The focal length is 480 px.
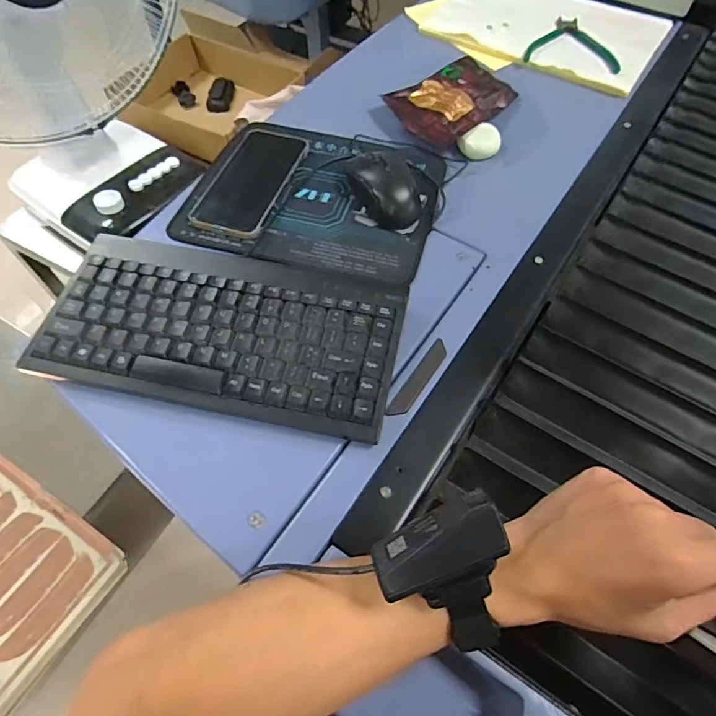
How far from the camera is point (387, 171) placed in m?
0.486

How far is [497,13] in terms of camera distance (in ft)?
2.368

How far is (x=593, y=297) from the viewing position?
17.89 inches

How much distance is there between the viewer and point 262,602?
26.8 centimetres

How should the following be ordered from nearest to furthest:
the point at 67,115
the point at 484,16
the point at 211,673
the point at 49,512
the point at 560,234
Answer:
the point at 211,673 < the point at 560,234 < the point at 49,512 < the point at 484,16 < the point at 67,115

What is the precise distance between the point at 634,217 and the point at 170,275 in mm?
485

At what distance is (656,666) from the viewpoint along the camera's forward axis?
31.4 centimetres

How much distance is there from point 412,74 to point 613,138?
10.51 inches

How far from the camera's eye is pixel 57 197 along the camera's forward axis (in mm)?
849

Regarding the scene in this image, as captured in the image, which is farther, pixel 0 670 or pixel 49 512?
pixel 49 512

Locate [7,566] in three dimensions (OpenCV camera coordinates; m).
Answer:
(-0.417, 0.248, 0.572)

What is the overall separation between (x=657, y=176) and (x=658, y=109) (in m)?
0.138

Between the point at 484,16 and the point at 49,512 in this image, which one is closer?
the point at 49,512

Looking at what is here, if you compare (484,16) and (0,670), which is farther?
(484,16)

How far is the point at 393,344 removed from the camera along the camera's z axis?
39.7 centimetres

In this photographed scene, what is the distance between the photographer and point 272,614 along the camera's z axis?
262 millimetres

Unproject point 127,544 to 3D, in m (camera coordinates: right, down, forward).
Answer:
(-0.284, 0.230, 0.591)

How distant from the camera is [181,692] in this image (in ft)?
0.774

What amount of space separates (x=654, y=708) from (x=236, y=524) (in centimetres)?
29.9

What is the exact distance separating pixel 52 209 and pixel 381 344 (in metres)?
0.762

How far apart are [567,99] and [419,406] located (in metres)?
0.494

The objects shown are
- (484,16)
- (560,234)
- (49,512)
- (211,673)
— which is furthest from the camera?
(484,16)

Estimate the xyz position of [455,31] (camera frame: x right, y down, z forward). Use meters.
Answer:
(0.137, -0.458, 0.675)
